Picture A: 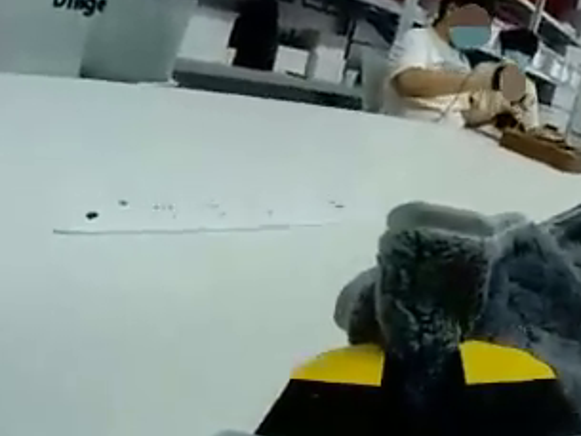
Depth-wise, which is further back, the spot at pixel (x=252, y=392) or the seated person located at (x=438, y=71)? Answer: The seated person located at (x=438, y=71)
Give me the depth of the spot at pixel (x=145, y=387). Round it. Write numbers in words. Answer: Sixteen centimetres
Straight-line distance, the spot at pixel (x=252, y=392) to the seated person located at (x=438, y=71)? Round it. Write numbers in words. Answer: One hundred thirty-one centimetres
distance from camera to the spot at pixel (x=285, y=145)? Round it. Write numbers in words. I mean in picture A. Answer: Fifty-eight centimetres
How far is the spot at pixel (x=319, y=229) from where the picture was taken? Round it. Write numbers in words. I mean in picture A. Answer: Thirty-four centimetres
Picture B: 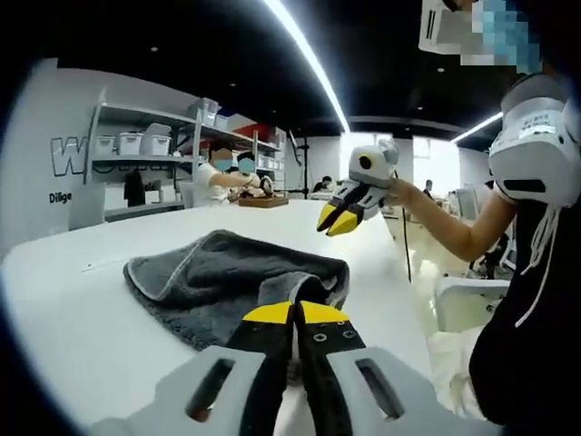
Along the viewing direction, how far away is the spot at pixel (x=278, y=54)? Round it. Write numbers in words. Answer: Two hundred seven centimetres
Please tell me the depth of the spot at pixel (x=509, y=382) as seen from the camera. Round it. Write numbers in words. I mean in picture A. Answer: Seven centimetres
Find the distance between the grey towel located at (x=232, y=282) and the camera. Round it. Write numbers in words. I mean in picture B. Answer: Twenty-three centimetres
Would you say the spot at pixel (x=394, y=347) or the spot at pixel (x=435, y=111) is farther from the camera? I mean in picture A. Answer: The spot at pixel (x=435, y=111)
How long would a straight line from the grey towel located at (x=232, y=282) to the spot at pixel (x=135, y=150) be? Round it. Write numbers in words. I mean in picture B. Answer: Two hundred eighteen centimetres
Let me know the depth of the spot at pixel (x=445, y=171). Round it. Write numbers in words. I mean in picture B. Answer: Four hundred forty-nine centimetres
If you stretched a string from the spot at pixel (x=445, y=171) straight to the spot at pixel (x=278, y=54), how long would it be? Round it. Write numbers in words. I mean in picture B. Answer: Five hundred sixty-three centimetres
